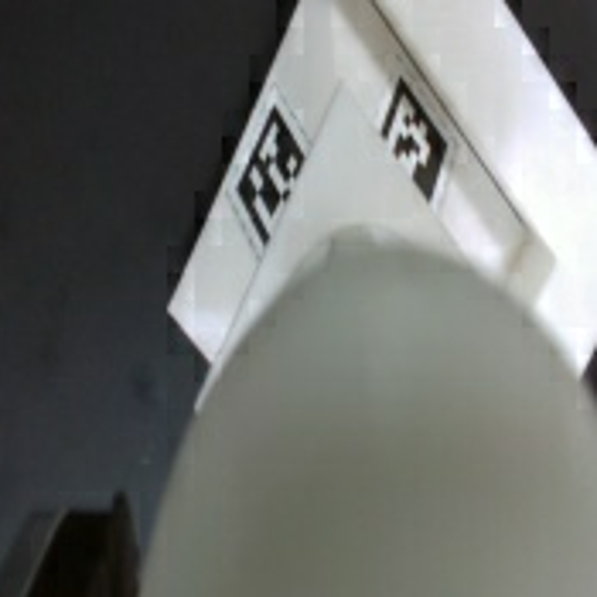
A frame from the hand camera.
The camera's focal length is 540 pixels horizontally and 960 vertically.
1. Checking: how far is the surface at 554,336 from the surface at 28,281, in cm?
17.4 cm
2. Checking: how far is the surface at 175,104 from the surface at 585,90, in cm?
13.9 cm
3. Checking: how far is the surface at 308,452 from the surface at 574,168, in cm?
12.1 cm
